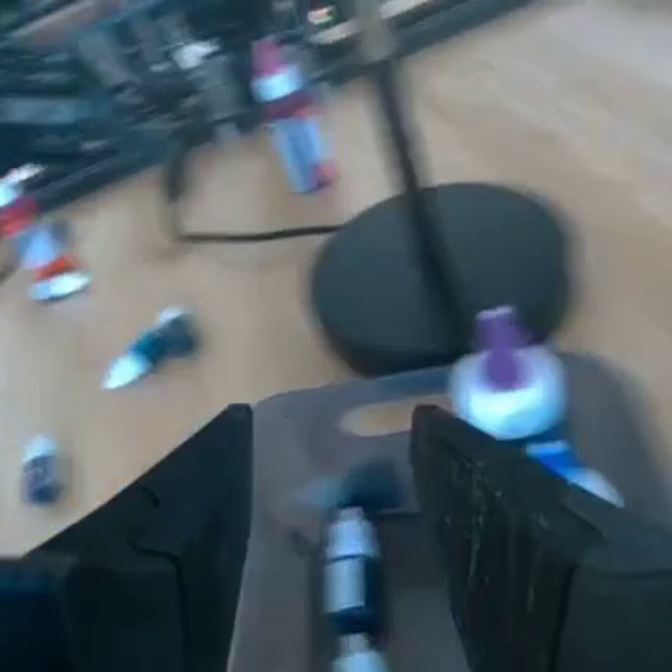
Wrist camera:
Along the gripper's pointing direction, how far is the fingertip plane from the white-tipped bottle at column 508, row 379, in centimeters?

Close to 6.1 cm.

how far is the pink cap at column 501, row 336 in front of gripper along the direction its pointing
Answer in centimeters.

Around 6.0 cm forward.

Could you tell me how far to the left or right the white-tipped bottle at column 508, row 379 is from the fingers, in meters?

For the white-tipped bottle at column 508, row 379: 0.052 m right.

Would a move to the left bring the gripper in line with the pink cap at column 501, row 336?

No.

